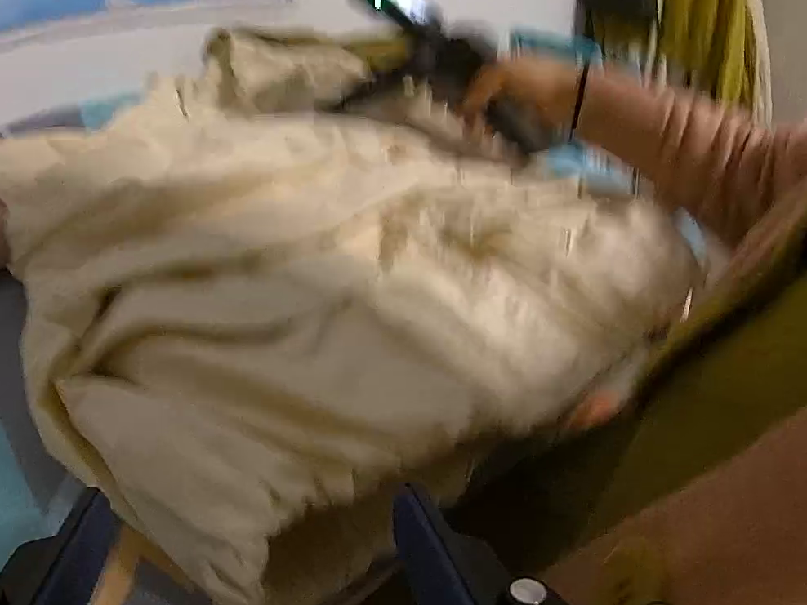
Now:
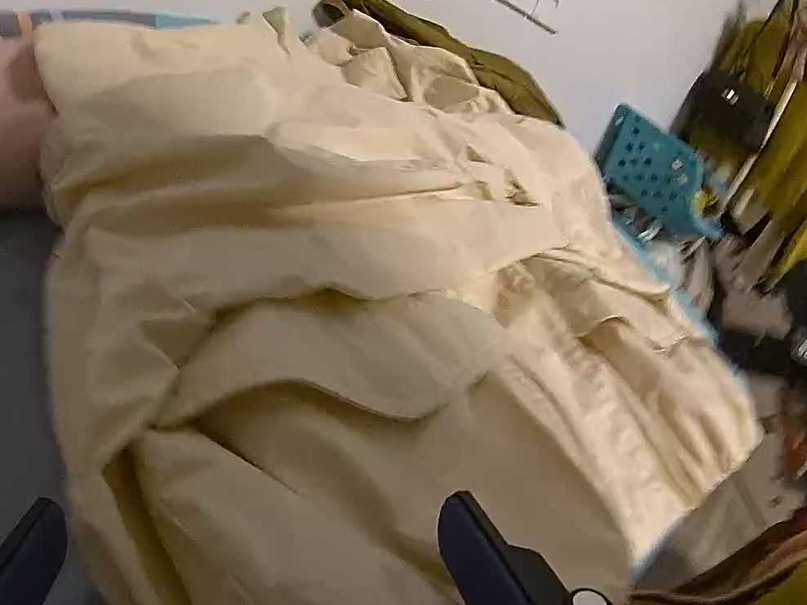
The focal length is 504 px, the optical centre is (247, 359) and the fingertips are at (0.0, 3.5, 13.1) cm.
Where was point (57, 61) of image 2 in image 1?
out of view
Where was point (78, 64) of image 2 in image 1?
[12, 170]
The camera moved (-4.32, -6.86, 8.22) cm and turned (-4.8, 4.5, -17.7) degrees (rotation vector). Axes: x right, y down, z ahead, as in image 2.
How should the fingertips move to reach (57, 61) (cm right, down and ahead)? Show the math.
Match in image 1: out of view, so can't triangulate
Depth by eye ~ 22.8 cm
Right of the camera ~ -10.5 cm
Down from the camera ~ -16.4 cm
From the fingertips = (right, down, depth) - fingertips = (-10.5, -16.4, 22.8) - (0.0, 3.5, 13.1) = (-10.5, -19.9, 9.7) cm
Between the fingers? no
